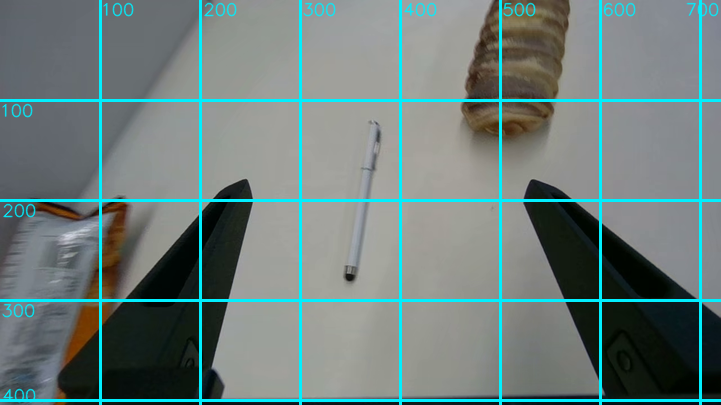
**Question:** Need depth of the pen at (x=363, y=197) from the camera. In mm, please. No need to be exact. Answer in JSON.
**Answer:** {"answer_mm": 299}

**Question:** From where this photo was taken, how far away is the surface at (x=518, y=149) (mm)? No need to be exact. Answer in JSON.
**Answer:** {"answer_mm": 291}

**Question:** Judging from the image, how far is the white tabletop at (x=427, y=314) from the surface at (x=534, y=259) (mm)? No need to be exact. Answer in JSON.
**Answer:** {"answer_mm": 86}

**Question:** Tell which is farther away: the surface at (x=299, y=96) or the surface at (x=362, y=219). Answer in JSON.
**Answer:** {"answer": "surface at (x=299, y=96)"}

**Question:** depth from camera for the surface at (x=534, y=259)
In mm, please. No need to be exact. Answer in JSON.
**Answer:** {"answer_mm": 259}

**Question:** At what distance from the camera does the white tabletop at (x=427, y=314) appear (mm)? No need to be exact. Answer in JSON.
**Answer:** {"answer_mm": 259}

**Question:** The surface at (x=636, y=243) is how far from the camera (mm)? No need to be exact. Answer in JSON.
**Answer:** {"answer_mm": 250}

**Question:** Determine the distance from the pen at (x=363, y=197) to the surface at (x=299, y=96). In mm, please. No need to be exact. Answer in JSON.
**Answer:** {"answer_mm": 130}

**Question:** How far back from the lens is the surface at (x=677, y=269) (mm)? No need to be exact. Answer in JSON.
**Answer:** {"answer_mm": 240}

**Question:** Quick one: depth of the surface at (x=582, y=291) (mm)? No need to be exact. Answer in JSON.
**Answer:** {"answer_mm": 92}

